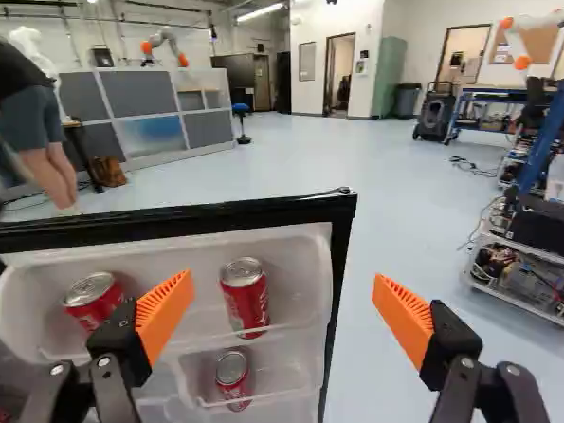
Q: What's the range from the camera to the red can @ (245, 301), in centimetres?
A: about 28.1 cm
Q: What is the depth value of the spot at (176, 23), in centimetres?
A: about 659.4 cm
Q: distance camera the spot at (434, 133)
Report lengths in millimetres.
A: about 4119 mm
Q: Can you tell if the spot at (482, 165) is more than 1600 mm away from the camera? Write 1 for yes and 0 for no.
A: 1
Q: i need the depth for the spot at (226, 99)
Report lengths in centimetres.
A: about 379.6 cm
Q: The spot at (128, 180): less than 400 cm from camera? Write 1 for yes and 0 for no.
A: 1
